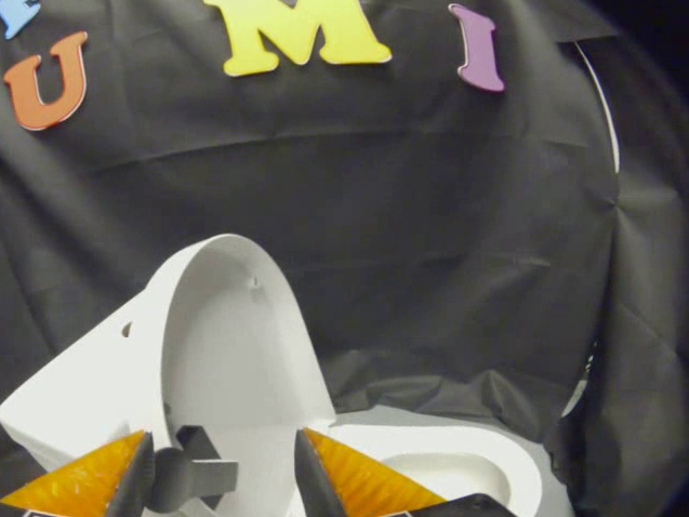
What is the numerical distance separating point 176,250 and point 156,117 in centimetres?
46.2

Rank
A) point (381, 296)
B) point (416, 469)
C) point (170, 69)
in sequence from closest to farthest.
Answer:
point (416, 469), point (170, 69), point (381, 296)

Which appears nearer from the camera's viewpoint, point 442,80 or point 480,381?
point 442,80

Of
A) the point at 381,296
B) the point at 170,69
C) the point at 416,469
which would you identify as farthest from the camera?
the point at 381,296

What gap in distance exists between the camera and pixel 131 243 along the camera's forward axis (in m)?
0.90

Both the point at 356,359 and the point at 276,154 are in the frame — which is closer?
the point at 276,154

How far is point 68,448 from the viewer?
0.473 ft

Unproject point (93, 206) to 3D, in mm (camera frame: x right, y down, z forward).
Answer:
(-725, -209, 835)

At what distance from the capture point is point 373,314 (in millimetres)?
1126

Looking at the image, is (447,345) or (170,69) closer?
(170,69)

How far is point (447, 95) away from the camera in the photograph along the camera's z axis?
0.84 meters

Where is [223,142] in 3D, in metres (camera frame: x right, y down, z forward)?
(-0.296, -0.364, 0.844)

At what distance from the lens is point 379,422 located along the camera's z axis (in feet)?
3.87

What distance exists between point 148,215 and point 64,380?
78.5 centimetres

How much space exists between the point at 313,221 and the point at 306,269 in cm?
17.0

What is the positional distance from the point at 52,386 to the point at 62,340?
3.456 feet

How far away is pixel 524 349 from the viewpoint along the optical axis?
1.09m

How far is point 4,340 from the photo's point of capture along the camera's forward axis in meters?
0.73

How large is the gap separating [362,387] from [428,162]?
37.45 inches

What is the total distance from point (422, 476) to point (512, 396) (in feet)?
2.35

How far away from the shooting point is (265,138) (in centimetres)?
85.6

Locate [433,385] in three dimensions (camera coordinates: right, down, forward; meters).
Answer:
(0.369, 0.524, 1.223)

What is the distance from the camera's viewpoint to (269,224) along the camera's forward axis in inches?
37.69
